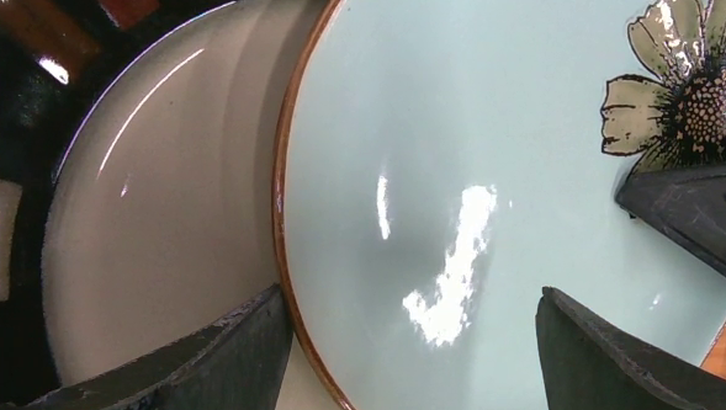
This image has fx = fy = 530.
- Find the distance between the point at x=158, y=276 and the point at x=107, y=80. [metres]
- Roughly 0.047 m.
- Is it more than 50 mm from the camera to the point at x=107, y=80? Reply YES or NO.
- YES
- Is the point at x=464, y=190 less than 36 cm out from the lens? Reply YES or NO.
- YES
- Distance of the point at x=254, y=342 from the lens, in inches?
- About 4.6 in from the camera.
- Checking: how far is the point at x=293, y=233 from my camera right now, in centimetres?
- I'd estimate 14.0 cm.
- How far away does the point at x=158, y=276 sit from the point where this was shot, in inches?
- It's roughly 5.4 in from the lens.
